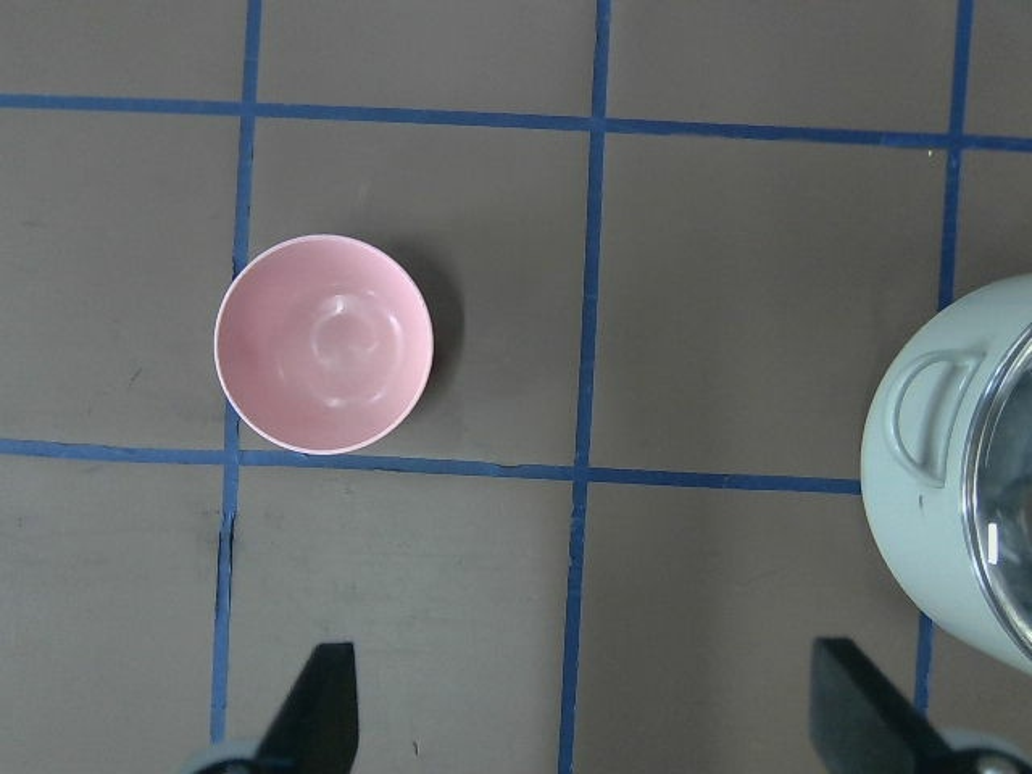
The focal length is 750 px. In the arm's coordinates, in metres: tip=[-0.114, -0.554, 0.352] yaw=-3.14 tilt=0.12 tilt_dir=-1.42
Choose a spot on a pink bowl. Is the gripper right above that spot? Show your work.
Pink bowl: at (324, 334)
Going straight down, the gripper lands at: (548, 477)
Error right in the image ≈ -0.151 m
Error up in the image ≈ 0.099 m
Image right, in the arm's axes = (cos(yaw), sin(yaw)) = (cos(-3.14), sin(-3.14)) = (-1.000, -0.002)
Image up, in the arm's axes = (-sin(yaw), cos(yaw)) = (0.002, -1.000)
Move = error right * image right + error up * image up = -0.151 * (-1.000, -0.002) + 0.099 * (0.002, -1.000) = (0.151, -0.099) m
Target = tip + move = (-0.114, -0.554) + (0.151, -0.099) = (0.037, -0.653) m
Distance to move = sqrt(0.151^2 + (-0.099)^2) = 0.181 m
Lined up (within 0.02 m)? 0.181 >= 0.02, so no
